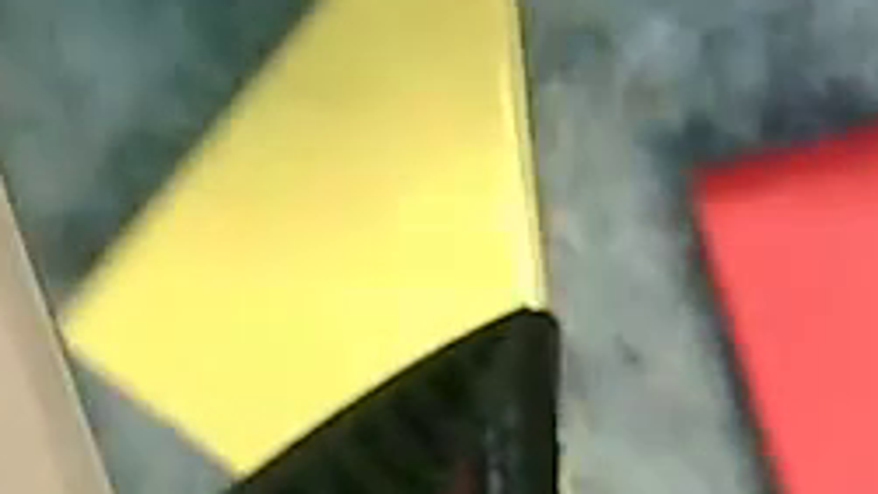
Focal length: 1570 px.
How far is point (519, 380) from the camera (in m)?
0.111
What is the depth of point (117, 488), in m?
0.176
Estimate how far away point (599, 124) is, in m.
0.159
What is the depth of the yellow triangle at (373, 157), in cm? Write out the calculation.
Real size ≈ 3.6 cm
Edges: (267, 66), (544, 302)
Apparent size = sqrt((544 - 267)^2 + (302 - 66)^2) = 364 px
Depth = focal length * real size / apparent size = 1570 * 3.6 / 364 = 15.5 cm
